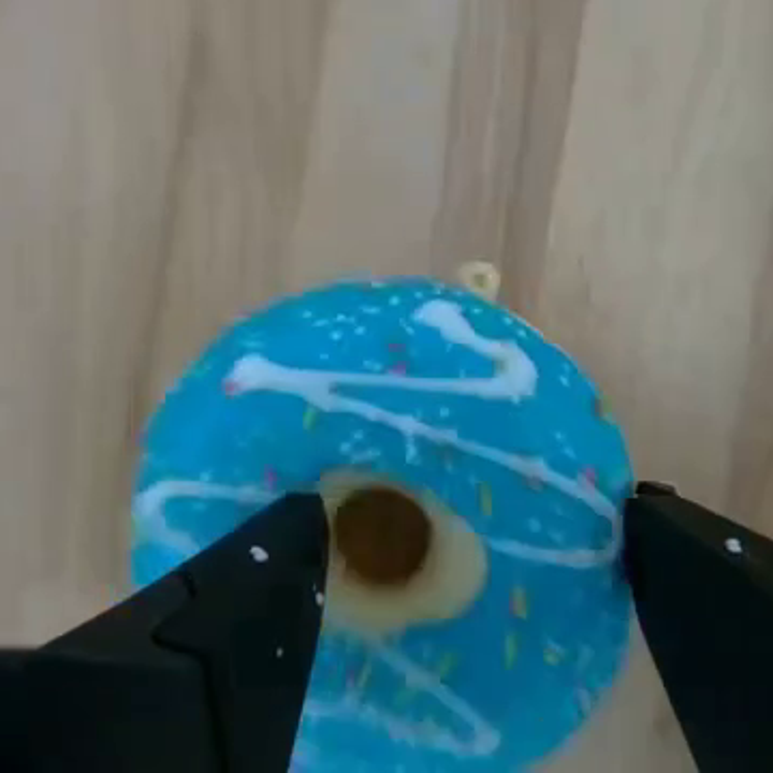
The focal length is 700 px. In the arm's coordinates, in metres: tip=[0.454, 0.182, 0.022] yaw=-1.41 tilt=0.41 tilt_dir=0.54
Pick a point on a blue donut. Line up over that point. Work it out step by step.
Blue donut: at (389, 378)
Where the gripper would land: (476, 507)
Offset right in the picture ~ -0.012 m
Offset up in the picture ~ 0.020 m
Picture right, in the arm's axes = (cos(yaw), sin(yaw)) = (cos(-1.41), sin(-1.41)) = (0.160, -0.987)
Picture up, in the arm's axes = (-sin(yaw), cos(yaw)) = (0.987, 0.160)
Move = offset right * picture right + offset up * picture up = -0.012 * (0.160, -0.987) + 0.020 * (0.987, 0.160) = (0.018, 0.015) m
Target = tip + move = (0.454, 0.182) + (0.018, 0.015) = (0.472, 0.197) m
Distance to move = sqrt(0.018**2 + 0.015**2) = 0.023 m
Lined up to begin with (within 0.02 m)? 0.023 >= 0.02, so no
